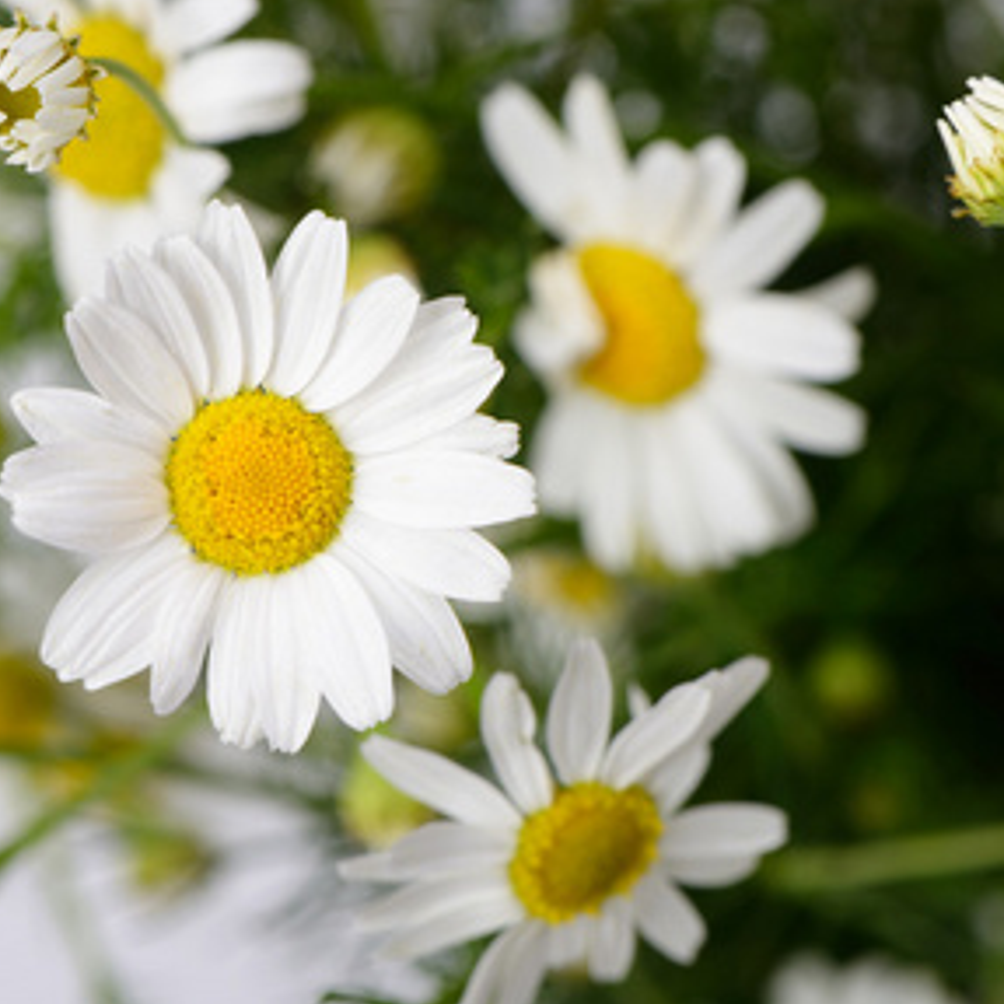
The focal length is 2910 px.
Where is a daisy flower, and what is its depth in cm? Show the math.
Position in the image: (267, 484)
Edges: (176, 239), (358, 722)
Size in the image = √((358 − 176)² + (722 − 239)²) = 516 px
Real size ≈ 2.3 cm
Distance = focal length × real size / size in the image = 2910 × 2.3 / 516 = 13.0 cm
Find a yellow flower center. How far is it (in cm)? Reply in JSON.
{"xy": [257, 484], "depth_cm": 13.2}
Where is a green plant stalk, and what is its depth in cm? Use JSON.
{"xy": [988, 848], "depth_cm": 18.2}
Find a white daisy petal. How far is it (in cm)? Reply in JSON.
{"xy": [306, 302], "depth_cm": 13.2}
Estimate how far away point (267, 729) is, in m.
0.132
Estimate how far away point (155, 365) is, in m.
0.130
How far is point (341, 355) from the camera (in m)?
0.132
